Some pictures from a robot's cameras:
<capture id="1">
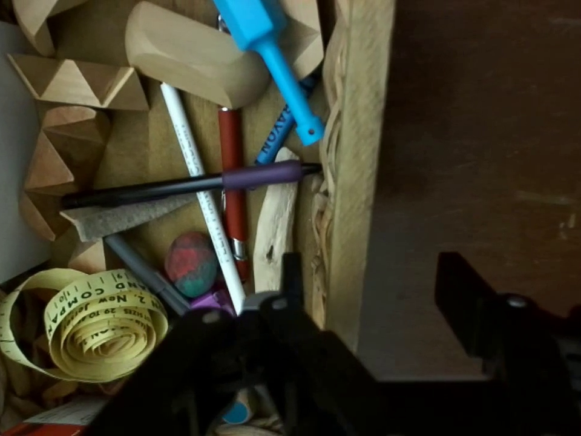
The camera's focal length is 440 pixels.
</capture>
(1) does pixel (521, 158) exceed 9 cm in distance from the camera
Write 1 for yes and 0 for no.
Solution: 1
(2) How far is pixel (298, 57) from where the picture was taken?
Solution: about 19.6 cm
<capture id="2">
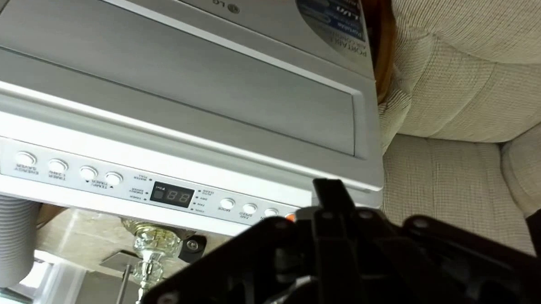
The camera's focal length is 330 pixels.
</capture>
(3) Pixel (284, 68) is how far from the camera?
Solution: about 41.1 cm
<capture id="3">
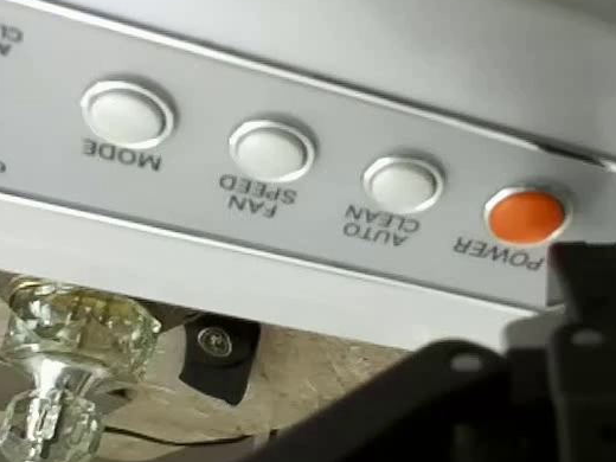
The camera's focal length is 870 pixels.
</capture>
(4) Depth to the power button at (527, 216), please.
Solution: about 17.1 cm
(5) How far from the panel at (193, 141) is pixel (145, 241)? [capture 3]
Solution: about 3.1 cm
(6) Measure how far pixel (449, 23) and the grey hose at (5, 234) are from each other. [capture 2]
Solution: about 106.7 cm
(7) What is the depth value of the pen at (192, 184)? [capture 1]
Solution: about 22.0 cm
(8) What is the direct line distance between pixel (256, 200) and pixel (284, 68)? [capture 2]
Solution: about 16.6 cm
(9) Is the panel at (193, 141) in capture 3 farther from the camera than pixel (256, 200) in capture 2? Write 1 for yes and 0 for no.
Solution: 0
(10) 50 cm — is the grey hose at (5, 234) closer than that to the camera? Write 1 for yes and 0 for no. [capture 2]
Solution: 0
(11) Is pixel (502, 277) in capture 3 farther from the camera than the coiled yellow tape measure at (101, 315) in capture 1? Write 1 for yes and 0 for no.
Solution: 0
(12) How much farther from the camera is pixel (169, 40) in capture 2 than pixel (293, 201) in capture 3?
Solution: 18.2 cm
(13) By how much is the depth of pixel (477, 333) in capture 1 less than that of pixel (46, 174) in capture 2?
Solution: 17.6 cm
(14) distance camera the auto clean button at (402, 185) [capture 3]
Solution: about 16.6 cm
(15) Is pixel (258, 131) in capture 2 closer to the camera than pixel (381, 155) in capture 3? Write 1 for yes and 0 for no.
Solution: 0
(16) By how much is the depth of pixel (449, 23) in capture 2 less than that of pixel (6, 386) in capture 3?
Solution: 39.1 cm
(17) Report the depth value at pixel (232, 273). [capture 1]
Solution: about 23.8 cm
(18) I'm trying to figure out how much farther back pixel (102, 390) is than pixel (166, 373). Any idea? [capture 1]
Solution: about 14.4 cm
